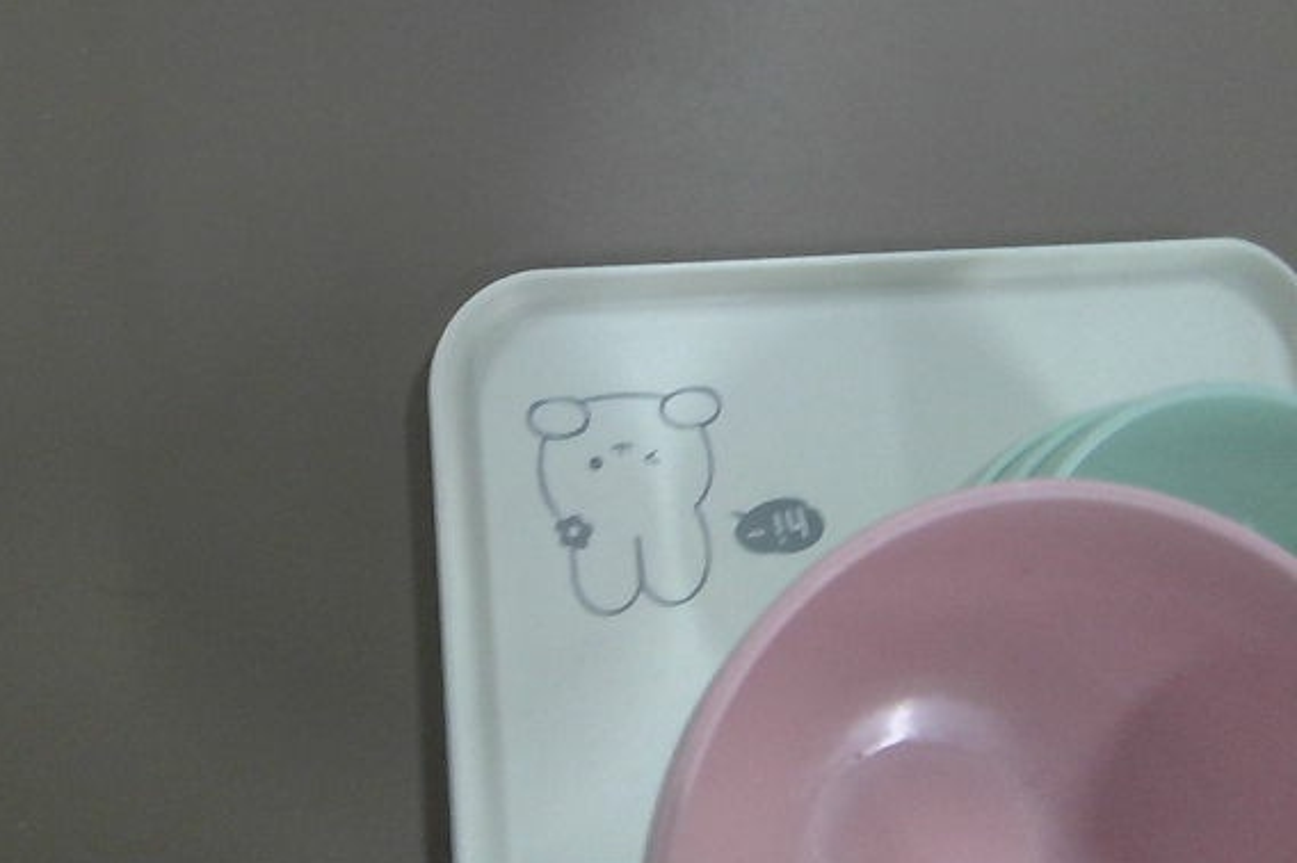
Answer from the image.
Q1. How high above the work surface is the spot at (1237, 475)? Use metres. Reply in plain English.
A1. Relative to the work surface, the height of the spot at (1237, 475) is 0.054 metres.

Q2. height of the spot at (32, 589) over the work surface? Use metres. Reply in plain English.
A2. Relative to the work surface, the height of the spot at (32, 589) is 0.000 metres.

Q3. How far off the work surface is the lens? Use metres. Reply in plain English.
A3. The lens's height over the work surface is 0.304 metres.

